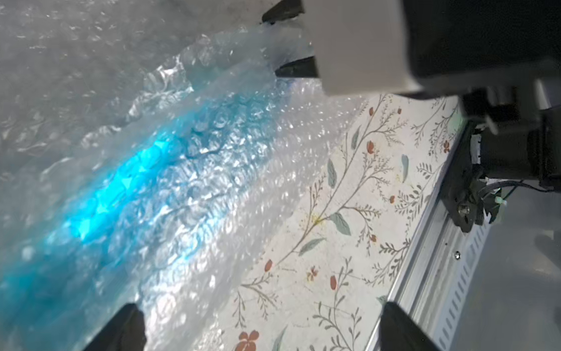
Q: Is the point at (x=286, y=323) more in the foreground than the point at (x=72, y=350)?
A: no
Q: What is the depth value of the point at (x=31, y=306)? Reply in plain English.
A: The point at (x=31, y=306) sits about 0.156 metres away.
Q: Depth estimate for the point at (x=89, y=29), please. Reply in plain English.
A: 0.163 metres.
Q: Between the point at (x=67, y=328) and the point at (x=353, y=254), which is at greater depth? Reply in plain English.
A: The point at (x=353, y=254) is deeper.
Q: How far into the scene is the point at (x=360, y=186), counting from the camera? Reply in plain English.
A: It's about 0.309 metres away.
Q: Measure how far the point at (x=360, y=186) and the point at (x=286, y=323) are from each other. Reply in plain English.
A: About 0.123 metres.
